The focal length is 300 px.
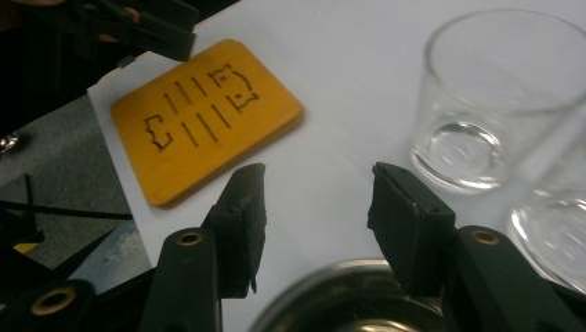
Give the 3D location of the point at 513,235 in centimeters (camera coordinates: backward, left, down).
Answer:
(-17.2, -12.8, 4.0)

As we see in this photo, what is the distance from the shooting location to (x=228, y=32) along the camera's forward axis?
1.087ft

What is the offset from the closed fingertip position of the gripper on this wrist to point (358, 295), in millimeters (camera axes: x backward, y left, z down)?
(-29, -22, 54)

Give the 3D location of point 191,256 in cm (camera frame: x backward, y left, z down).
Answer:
(-6.3, 2.1, 1.9)

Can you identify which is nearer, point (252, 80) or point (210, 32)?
point (252, 80)

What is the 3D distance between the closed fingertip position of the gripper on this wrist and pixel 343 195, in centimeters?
10.1

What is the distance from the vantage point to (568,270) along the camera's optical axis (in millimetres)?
157

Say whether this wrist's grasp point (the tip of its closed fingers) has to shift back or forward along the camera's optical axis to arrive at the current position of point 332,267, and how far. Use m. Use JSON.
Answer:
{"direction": "forward", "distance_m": 0.027}

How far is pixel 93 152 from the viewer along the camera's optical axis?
3.769 ft

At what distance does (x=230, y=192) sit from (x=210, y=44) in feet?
0.949

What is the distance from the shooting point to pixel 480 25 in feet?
0.529

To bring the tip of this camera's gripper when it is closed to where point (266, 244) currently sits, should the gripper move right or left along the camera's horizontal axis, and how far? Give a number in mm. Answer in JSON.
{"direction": "left", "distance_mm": 27}

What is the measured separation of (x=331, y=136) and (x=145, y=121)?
6.65 inches

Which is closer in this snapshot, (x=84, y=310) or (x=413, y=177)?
(x=84, y=310)

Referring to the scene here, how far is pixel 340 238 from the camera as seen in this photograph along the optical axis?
0.194 m

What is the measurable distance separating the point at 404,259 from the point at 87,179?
126.9cm

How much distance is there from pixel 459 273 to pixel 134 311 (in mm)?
70

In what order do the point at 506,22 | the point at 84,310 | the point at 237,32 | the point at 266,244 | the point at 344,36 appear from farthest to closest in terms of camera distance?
the point at 237,32 > the point at 344,36 > the point at 266,244 > the point at 506,22 > the point at 84,310

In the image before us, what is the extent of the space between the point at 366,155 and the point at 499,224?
0.093 metres

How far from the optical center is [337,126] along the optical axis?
0.240 m

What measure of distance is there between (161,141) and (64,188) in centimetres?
109.4

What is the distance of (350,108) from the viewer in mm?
247

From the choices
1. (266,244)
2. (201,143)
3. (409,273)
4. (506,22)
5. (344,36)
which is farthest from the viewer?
(344,36)

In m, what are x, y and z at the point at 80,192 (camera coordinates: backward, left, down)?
(-1.056, 0.752, 0.094)

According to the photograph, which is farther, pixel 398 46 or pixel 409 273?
pixel 398 46

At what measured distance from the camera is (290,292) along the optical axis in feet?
0.451

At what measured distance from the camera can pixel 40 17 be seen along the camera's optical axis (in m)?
0.204
